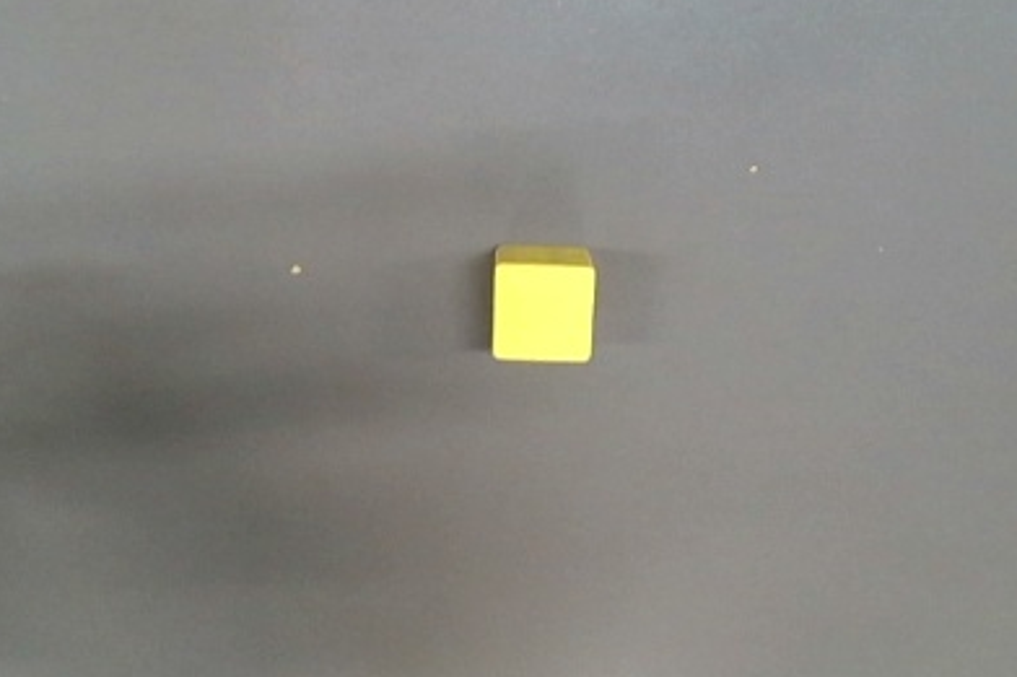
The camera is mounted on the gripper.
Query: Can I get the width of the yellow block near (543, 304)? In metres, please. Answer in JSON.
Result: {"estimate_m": 0.051}
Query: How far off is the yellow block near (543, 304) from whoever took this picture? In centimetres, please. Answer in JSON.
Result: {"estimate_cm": 49.6}
